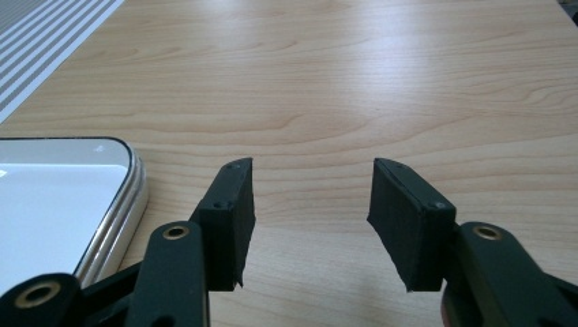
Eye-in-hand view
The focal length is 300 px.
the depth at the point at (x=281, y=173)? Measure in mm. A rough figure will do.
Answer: about 179 millimeters
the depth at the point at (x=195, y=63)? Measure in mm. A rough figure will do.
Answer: about 271 millimeters
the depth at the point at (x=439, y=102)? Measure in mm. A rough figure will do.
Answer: about 195 millimeters
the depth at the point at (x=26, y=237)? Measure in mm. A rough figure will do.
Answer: about 171 millimeters
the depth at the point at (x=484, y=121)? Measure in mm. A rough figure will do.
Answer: about 180 millimeters
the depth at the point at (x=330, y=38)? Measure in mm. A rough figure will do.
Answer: about 262 millimeters
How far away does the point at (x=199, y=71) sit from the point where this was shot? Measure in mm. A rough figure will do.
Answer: about 261 millimeters
